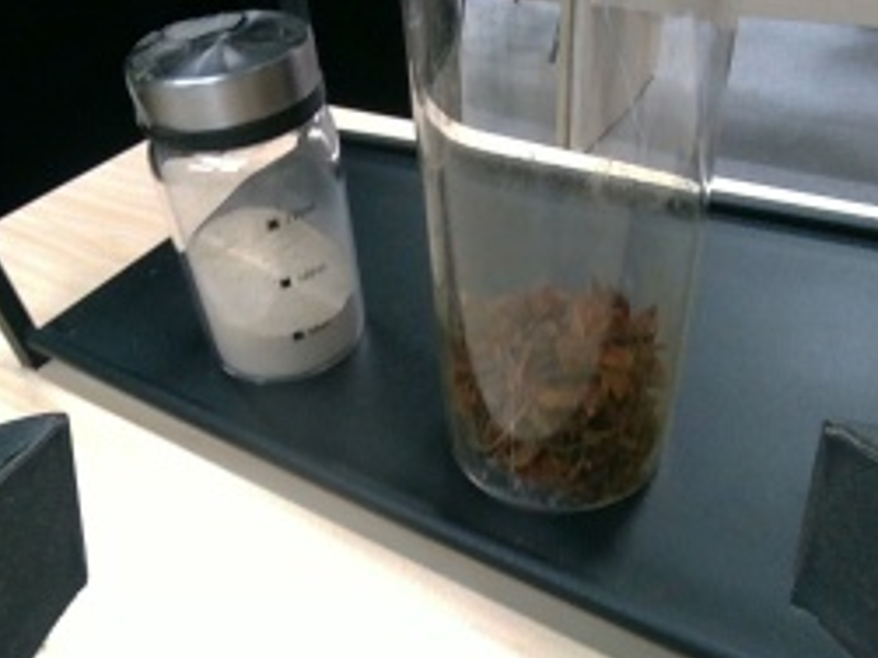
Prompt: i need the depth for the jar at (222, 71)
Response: It's roughly 20.2 cm from the lens.

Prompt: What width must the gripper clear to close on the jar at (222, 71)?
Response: Around 5.4 cm, I'd say.

